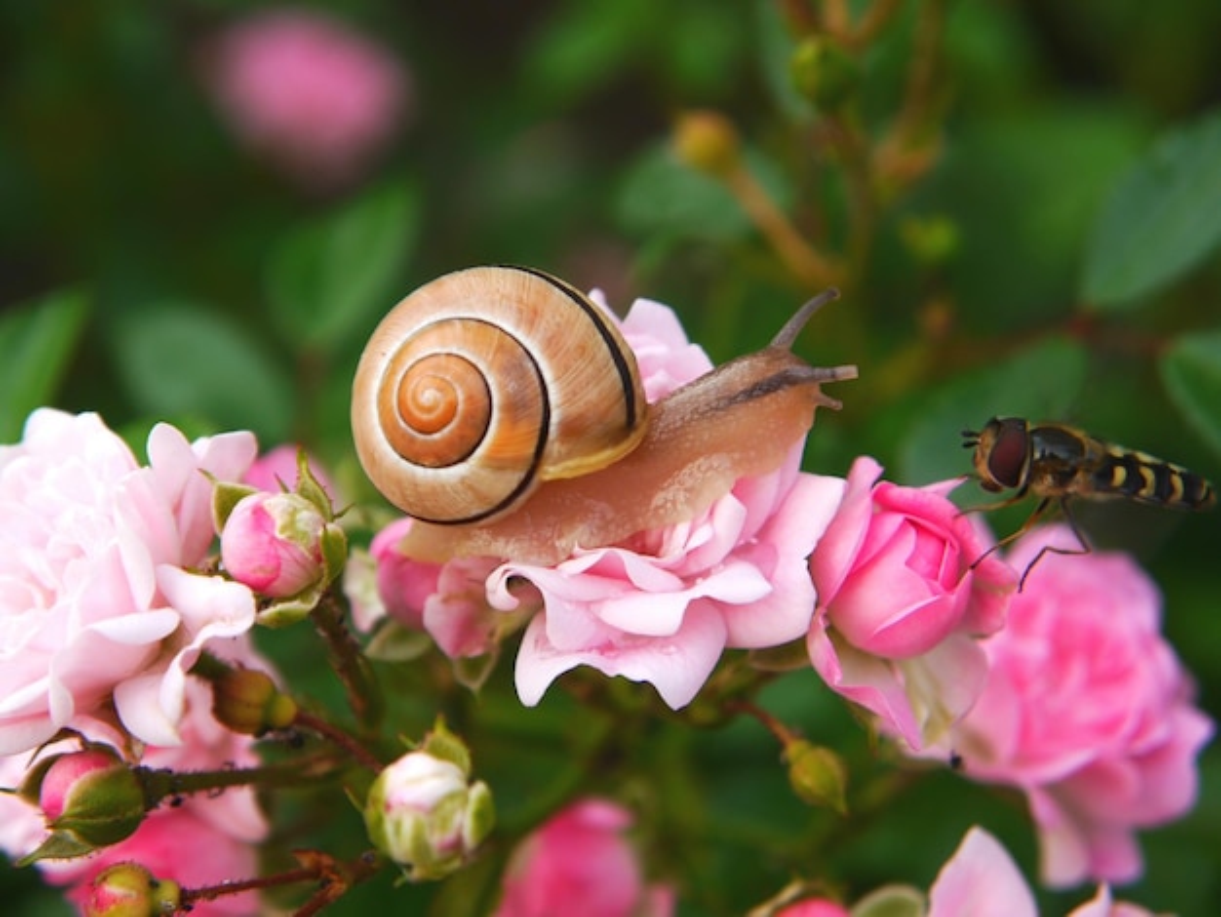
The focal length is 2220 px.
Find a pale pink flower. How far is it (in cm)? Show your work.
Position in the image: (648, 572)
Endpoints: (453, 654), (839, 486)
Size in pixels = √((839 - 453)² + (654 - 486)²) = 421 px
Actual size ≈ 2.8 cm
Depth = focal length · actual size / size in pixels = 2220 · 2.8 / 421 = 14.8 cm
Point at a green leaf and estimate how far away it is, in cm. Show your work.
Position in the image: (991, 398)
Endpoints: (900, 461), (1083, 350)
Size in pixels = √((1083 - 900)² + (461 - 350)²) = 214 px
Actual size ≈ 1.8 cm
Depth = focal length · actual size / size in pixels = 2220 · 1.8 / 214 = 18.7 cm
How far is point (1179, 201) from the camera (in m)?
0.20
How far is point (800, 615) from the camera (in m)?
0.15
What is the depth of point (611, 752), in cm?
18.0
